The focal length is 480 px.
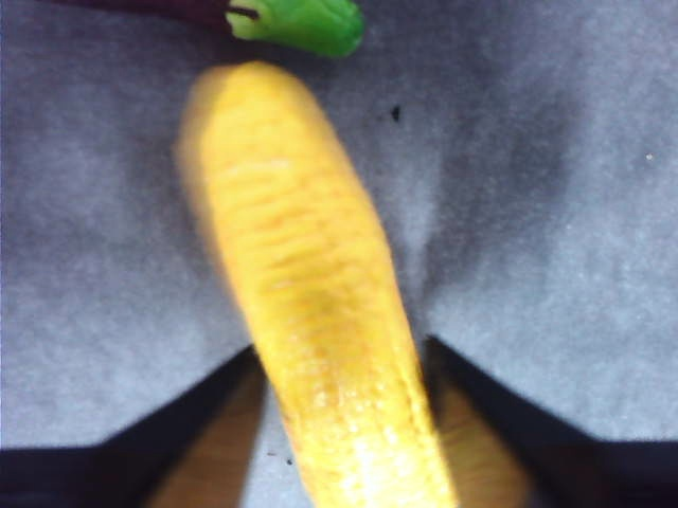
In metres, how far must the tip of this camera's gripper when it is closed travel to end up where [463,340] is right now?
0.044

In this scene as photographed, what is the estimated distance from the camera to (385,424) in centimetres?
10.6

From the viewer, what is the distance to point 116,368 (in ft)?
0.467

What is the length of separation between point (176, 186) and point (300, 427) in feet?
0.232

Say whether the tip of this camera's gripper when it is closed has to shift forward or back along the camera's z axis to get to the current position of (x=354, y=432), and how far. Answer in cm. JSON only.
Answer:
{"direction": "back", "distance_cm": 2.7}

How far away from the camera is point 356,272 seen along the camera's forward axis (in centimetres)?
10.4

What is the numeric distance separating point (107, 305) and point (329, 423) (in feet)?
0.245

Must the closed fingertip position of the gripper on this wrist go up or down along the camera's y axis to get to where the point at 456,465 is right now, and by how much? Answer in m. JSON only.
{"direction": "down", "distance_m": 0.019}

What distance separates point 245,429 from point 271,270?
0.040m

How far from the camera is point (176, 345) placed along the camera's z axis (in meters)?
0.142

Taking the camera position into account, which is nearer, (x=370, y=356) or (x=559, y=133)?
(x=370, y=356)

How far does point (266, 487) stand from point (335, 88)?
129mm

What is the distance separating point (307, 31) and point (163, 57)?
1.57 inches

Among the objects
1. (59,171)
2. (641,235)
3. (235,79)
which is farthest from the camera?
(641,235)

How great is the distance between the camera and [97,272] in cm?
13.4

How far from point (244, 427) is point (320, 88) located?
8.7cm

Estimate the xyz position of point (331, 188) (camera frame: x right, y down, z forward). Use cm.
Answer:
(-0.3, -1.4, 10.4)

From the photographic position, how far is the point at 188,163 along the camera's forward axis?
0.129 meters

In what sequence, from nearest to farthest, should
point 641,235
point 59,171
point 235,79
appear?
point 235,79, point 59,171, point 641,235

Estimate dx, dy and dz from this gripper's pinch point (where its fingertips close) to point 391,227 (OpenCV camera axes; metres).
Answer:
(0.013, -0.035, 0.009)

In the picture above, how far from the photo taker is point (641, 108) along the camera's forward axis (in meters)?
0.141

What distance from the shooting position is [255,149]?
100mm

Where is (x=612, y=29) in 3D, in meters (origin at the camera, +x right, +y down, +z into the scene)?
(0.073, -0.063, 0.133)

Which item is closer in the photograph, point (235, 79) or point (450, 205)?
point (235, 79)

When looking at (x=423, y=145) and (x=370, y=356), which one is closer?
(x=370, y=356)

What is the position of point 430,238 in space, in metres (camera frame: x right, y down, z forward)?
(0.025, -0.005, 0.144)

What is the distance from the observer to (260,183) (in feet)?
0.328
